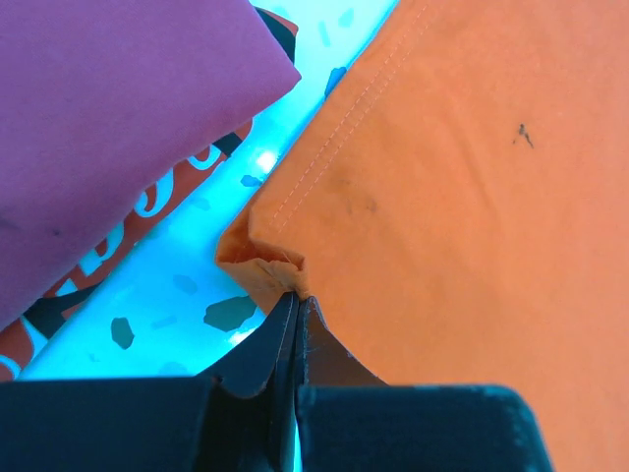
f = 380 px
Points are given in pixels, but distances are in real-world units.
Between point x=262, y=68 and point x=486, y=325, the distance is 19 cm.
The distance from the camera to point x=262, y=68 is 11 cm.
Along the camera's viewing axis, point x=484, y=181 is 21 cm out.
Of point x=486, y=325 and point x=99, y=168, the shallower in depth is point x=99, y=168.
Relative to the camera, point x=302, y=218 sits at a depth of 17 cm.
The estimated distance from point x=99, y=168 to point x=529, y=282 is 23 cm.
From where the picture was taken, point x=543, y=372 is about 24 cm away.
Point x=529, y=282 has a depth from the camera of 23 cm.
